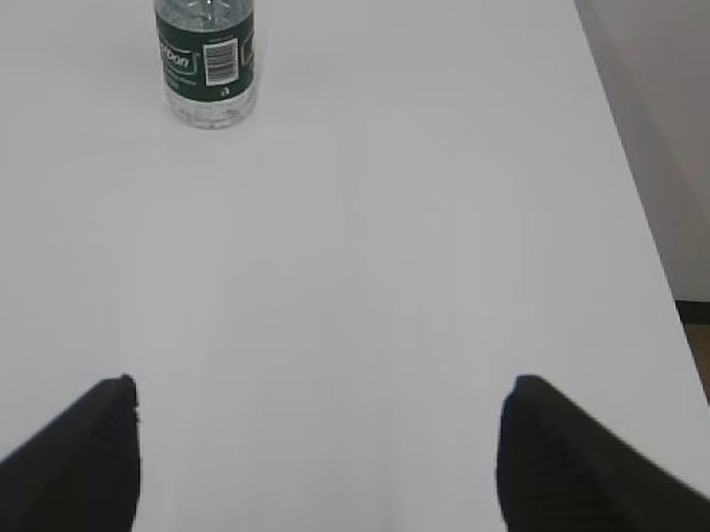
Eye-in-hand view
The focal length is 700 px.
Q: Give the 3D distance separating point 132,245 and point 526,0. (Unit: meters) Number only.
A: 0.388
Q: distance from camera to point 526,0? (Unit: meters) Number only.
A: 0.588
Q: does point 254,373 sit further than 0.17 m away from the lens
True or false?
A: true
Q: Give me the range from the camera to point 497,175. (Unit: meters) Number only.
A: 0.466
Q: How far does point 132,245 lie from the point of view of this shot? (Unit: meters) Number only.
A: 0.404
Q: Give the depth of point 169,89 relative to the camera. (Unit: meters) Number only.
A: 0.449
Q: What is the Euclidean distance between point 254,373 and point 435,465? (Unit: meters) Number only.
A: 0.102
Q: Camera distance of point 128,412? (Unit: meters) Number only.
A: 0.110
